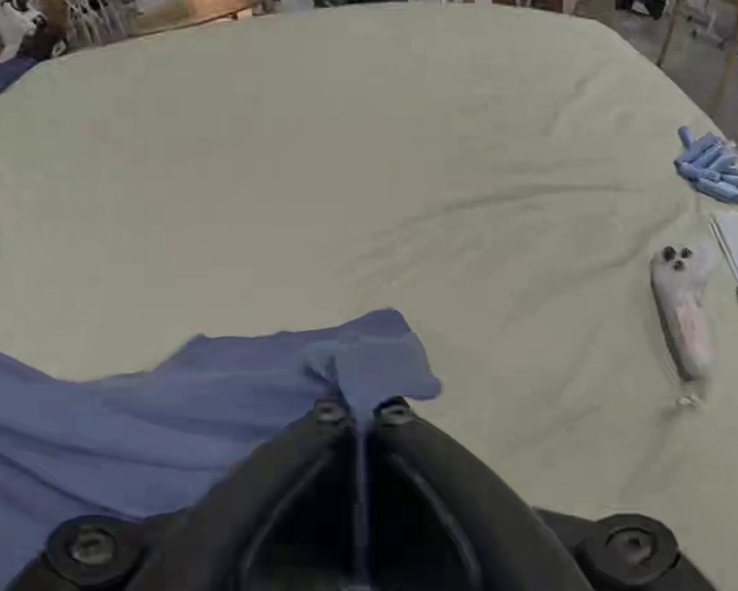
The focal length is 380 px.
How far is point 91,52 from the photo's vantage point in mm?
746

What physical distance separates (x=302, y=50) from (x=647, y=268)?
0.64 m

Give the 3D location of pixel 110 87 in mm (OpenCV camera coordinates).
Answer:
(-523, -392, 568)

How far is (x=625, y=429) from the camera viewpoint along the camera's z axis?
0.781 ft

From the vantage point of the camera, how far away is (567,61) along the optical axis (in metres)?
0.55

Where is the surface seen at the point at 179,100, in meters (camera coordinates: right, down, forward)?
(-0.305, -0.300, 0.504)

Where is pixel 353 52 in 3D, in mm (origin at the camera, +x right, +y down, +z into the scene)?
(-25, -412, 564)

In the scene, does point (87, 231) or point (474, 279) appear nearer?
point (474, 279)

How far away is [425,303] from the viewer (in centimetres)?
30.4

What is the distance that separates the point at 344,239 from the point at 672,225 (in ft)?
1.19

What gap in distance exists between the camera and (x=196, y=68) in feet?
1.87

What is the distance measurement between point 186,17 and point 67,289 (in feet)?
5.14

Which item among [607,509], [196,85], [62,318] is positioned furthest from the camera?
[196,85]

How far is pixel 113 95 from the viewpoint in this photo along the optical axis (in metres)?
0.54

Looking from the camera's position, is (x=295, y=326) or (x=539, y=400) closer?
(x=539, y=400)

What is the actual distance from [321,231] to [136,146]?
328 mm

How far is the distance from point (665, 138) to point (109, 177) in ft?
2.59

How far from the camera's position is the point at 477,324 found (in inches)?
11.50

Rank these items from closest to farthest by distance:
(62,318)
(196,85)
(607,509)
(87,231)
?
(607,509) < (62,318) < (87,231) < (196,85)

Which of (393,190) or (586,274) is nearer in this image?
(586,274)

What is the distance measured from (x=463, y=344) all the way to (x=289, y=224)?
0.629 ft

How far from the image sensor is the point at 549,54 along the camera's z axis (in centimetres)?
56.7

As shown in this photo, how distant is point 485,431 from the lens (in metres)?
0.25
